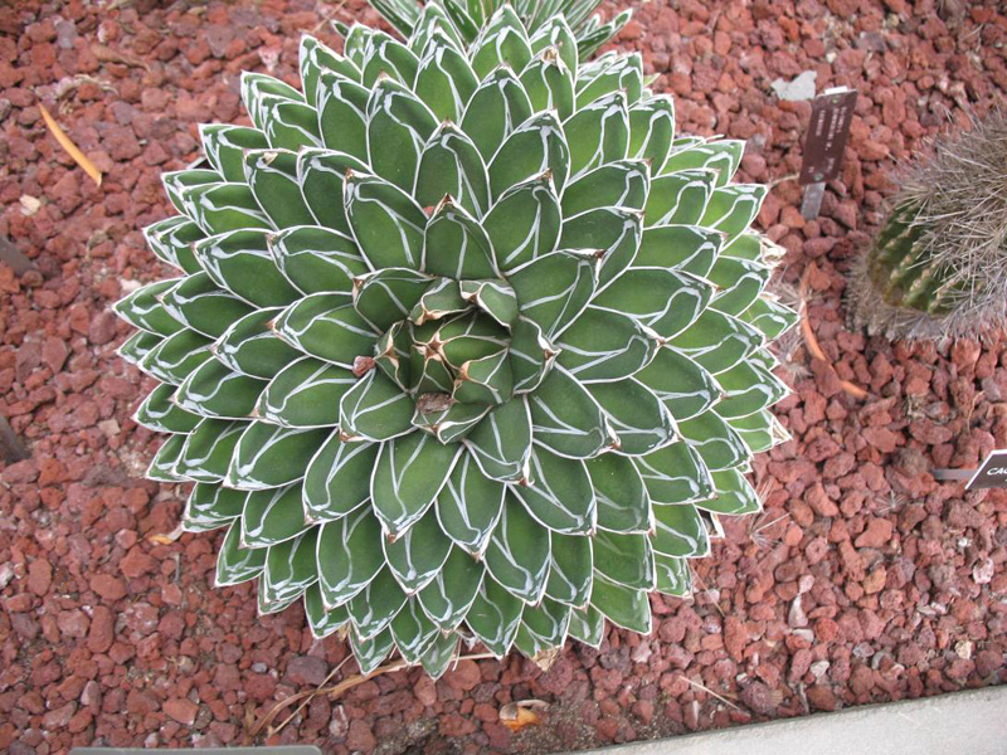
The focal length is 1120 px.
What's the z-distance of the plant label stake at column 825, row 145 from the camera in inches?
Answer:
35.0 inches
Can you tell me which is farther away, the brown dry leaf at column 71, row 146 or the green leaf at column 657, row 298?
Answer:
the brown dry leaf
Is the spot at pixel column 984, row 433 farther from the camera than the spot at pixel column 298, row 173, or is it the other way around?
Answer:
the spot at pixel column 984, row 433
Identify whichever of the spot at pixel column 52, row 269 and the spot at pixel column 319, row 273 lies farther from the camera.
Answer:
the spot at pixel column 52, row 269
Taking depth into account, what's the distance between the green leaf at column 657, row 298 and the brown dry leaf at column 71, row 146 in inches?
Answer:
22.1 inches
